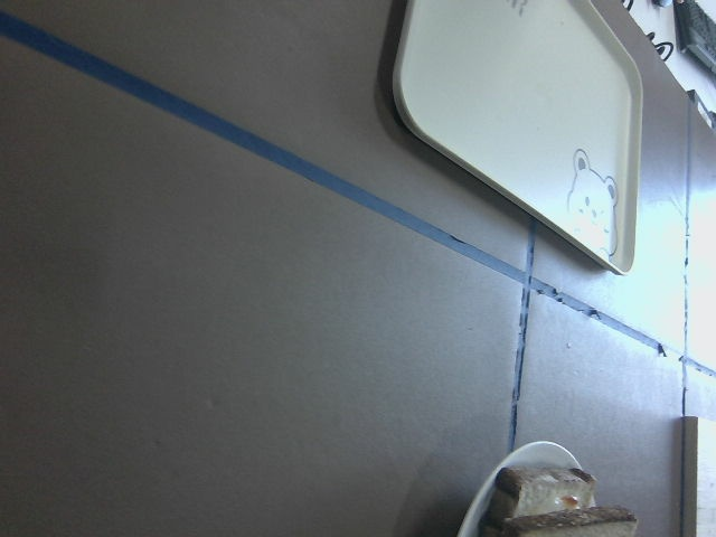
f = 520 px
Prompt: In three-dimensional space, how far apart are the spot at pixel <614, 469> and the spot at pixel <260, 159>? No need to be exact. Answer in a sentence.
Response: The distance from the spot at pixel <614, 469> to the spot at pixel <260, 159> is 48 centimeters.

Prompt: In this picture, how far from the camera is the spot at pixel <476, 374>? No need to be exact. Answer in a sentence.
Response: Along the camera's viewing axis, the spot at pixel <476, 374> is 37 centimeters out.

Prompt: Quick check: how far is the spot at pixel <613, 515> from the spot at pixel <476, 374>? No need to be exact. Answer in a sentence.
Response: A string stretched from the spot at pixel <613, 515> to the spot at pixel <476, 374> would measure 13 centimeters.

Prompt: Quick one: depth of the spot at pixel <260, 159>? No need to be exact. Answer in a sentence.
Response: The distance between the lens and the spot at pixel <260, 159> is 26 centimeters.

Prompt: For the spot at pixel <10, 43> and the spot at pixel <514, 511>, which is farther from the camera? Answer in a sentence.
Response: Ranking the spot at pixel <10, 43> and the spot at pixel <514, 511> by depth, the farther comes out as the spot at pixel <514, 511>.

Prompt: please estimate depth for the spot at pixel <700, 471>
No need to be exact. Answer in a sentence.
Response: From the viewpoint of this photo, the spot at pixel <700, 471> is 69 centimeters away.

Prompt: Is the spot at pixel <614, 469> less than 100 centimeters from the camera?
Response: yes

